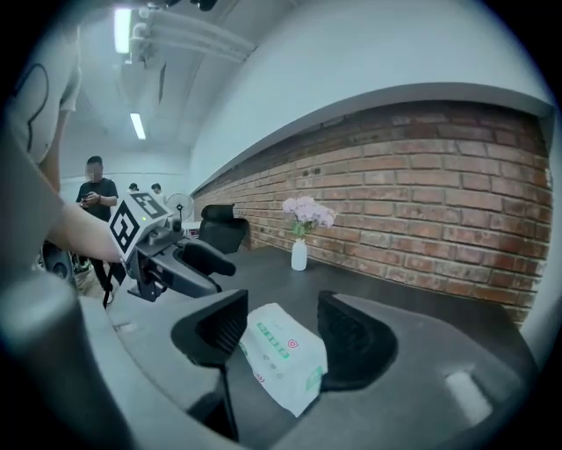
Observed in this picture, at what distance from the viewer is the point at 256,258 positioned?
0.66 metres

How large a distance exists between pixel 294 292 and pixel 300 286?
0.126 feet

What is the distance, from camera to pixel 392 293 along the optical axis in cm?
34.0

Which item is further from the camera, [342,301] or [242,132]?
[242,132]

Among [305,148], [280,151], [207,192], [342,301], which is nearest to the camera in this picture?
[342,301]

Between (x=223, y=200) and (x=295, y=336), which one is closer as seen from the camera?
(x=295, y=336)

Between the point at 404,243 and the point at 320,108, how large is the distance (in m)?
0.62

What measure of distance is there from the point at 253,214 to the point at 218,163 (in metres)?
0.81

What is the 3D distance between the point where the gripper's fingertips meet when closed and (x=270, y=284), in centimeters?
36.1

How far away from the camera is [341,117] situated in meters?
0.49

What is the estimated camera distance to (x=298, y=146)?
702 mm

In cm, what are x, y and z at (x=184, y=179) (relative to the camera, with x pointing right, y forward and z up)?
(-295.7, 331.6, 137.5)

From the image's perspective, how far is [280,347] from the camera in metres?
0.17

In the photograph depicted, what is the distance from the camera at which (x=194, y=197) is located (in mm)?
3486

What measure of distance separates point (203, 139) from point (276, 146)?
2187 millimetres

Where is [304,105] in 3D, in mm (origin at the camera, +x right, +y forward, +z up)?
(96, 482, 551)

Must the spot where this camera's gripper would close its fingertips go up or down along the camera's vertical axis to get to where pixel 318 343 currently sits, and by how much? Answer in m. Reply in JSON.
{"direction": "down", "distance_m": 0.147}

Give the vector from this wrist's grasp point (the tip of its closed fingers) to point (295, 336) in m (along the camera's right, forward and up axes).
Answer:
(0.028, 0.084, -0.140)

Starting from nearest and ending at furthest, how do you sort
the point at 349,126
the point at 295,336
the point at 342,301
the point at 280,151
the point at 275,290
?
1. the point at 342,301
2. the point at 295,336
3. the point at 275,290
4. the point at 349,126
5. the point at 280,151

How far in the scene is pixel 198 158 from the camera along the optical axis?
2.28m

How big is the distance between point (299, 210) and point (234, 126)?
46.14 inches

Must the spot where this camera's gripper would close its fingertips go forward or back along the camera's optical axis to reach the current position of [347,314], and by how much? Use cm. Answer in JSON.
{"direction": "back", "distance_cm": 4.6}

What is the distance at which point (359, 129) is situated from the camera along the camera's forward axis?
1.479 feet

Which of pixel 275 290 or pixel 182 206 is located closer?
pixel 275 290

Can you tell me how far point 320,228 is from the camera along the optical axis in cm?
64.1

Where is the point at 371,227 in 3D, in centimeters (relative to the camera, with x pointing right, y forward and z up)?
(35.1, 46.7, -0.7)

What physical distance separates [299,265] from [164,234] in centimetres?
48.0
